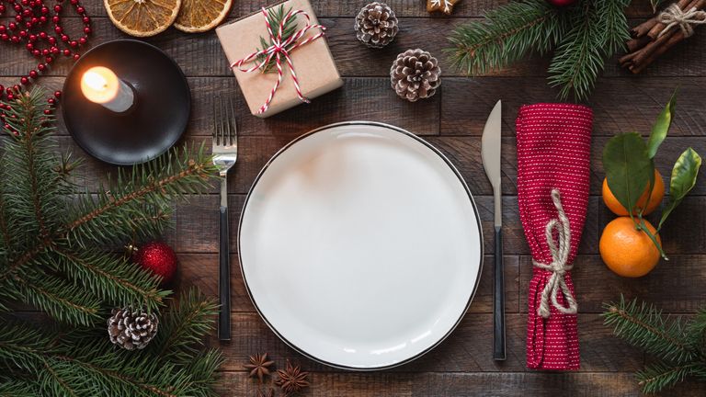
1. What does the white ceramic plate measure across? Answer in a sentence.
The white ceramic plate is roughly 21.9 cm across.
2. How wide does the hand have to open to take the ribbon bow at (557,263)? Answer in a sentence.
The real width of the ribbon bow at (557,263) is roughly 3.5 cm.
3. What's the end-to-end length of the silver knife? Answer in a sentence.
Judging from the image, the silver knife is about 22.5 cm long.
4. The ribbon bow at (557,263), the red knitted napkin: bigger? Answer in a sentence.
When the ribbon bow at (557,263) is compared to the red knitted napkin, the one with the greater longest dimension is the red knitted napkin.
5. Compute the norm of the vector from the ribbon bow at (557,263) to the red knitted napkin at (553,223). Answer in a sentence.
A string stretched from the ribbon bow at (557,263) to the red knitted napkin at (553,223) would measure 3.5 cm.
